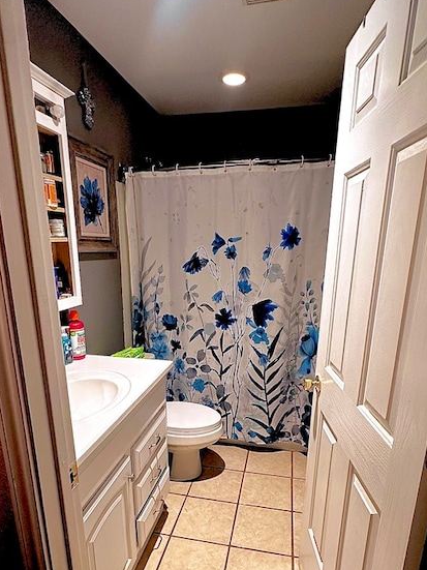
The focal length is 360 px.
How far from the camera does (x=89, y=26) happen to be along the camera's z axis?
6.07 feet

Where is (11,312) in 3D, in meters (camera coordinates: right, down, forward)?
(-0.33, 0.05, 0.58)

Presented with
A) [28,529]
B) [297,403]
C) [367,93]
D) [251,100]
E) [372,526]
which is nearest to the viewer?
[28,529]

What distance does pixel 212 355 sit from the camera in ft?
7.92

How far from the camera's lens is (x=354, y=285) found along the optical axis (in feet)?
3.47

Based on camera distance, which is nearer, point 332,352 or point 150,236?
point 332,352

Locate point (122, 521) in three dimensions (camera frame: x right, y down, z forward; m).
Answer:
(-0.34, 0.88, 1.19)

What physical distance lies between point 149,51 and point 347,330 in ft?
5.97

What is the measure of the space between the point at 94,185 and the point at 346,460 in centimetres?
180

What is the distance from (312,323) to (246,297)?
1.50ft

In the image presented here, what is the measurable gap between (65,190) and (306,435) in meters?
2.00

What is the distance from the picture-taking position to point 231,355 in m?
2.39

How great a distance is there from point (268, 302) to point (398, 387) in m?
1.57

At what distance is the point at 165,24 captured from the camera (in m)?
1.86

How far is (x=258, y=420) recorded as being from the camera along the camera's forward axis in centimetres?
235

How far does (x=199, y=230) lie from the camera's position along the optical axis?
242cm

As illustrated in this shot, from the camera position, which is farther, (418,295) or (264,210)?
(264,210)

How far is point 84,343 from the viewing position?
1.74 meters

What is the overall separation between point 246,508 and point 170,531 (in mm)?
437

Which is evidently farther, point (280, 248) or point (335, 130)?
point (335, 130)

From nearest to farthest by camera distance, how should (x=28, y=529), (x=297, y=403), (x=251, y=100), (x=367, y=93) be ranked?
1. (x=28, y=529)
2. (x=367, y=93)
3. (x=297, y=403)
4. (x=251, y=100)

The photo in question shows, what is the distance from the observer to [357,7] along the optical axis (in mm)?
1776

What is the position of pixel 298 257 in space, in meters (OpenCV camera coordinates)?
(0.53, -0.15, 2.29)
